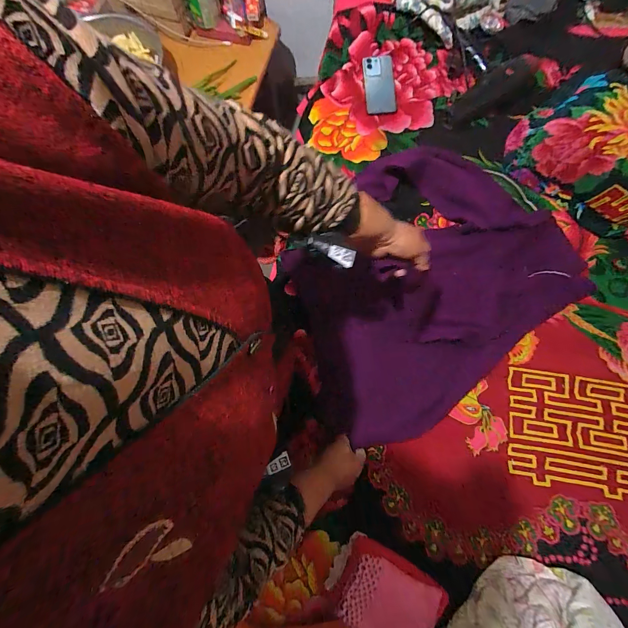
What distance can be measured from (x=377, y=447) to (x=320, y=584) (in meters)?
0.257

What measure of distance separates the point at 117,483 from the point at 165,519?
3.7cm

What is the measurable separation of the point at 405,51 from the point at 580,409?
981 mm

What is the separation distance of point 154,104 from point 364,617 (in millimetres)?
758

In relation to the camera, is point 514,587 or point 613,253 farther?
point 613,253

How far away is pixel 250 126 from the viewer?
288 mm

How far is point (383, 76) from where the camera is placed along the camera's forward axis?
0.787 metres

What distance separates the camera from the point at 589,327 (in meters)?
0.719

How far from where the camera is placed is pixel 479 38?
78.8 cm

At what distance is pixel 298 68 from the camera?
4.551 feet

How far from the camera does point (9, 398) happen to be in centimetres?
11.3

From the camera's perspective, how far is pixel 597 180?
2.329 feet

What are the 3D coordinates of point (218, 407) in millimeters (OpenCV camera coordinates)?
(-69, 67, 218)

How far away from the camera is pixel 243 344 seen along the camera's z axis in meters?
0.243

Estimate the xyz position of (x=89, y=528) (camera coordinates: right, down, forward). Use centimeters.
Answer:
(-10.5, 10.1, 14.2)

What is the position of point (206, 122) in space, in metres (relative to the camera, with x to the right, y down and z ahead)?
(-0.083, -0.147, 0.232)

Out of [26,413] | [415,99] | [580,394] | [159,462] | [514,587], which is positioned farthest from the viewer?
[415,99]

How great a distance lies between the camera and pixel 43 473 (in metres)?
0.121

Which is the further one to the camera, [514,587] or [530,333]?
[530,333]

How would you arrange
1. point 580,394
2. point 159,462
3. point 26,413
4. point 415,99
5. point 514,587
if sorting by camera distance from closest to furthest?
point 26,413, point 159,462, point 514,587, point 580,394, point 415,99

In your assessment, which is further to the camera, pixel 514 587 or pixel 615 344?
pixel 615 344

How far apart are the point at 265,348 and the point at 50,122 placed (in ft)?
0.658

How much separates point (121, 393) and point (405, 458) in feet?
2.014
